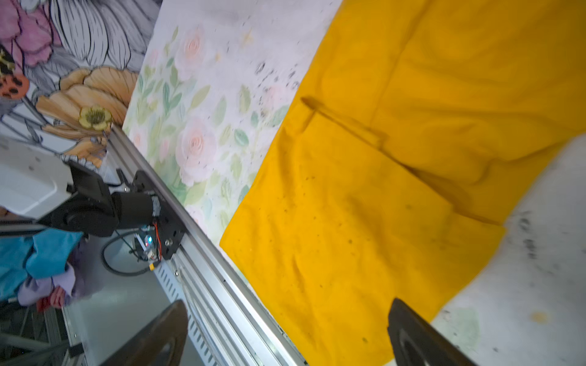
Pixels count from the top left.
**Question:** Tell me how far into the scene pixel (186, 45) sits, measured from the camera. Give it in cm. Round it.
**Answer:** 39 cm

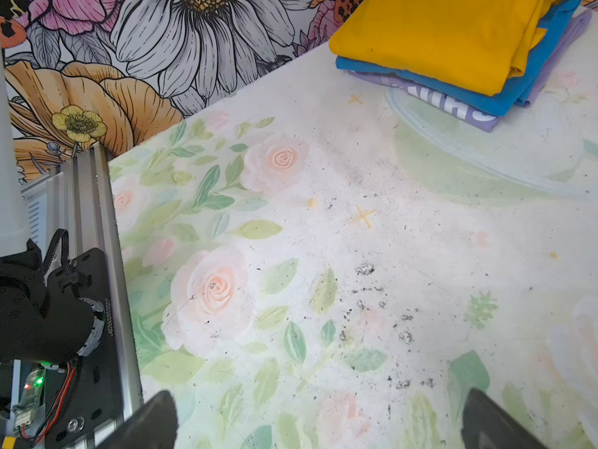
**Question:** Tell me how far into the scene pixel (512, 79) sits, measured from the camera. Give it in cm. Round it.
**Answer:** 31 cm

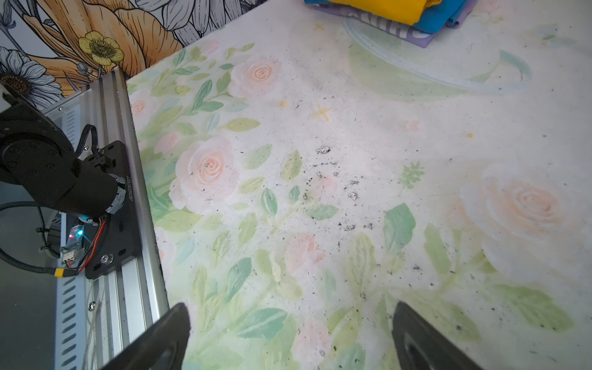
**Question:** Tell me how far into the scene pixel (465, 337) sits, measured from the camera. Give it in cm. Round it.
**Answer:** 18 cm

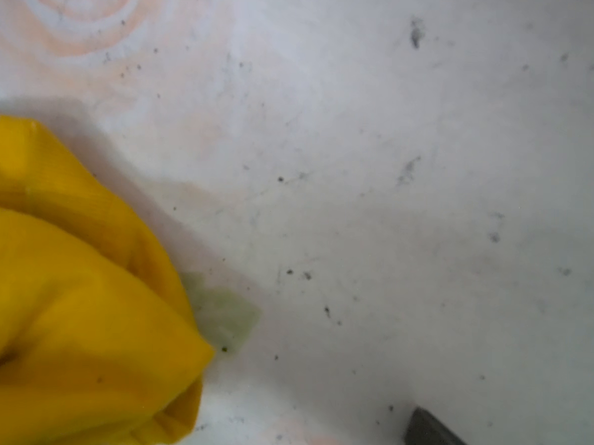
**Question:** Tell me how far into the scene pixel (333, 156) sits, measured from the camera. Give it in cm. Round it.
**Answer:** 9 cm

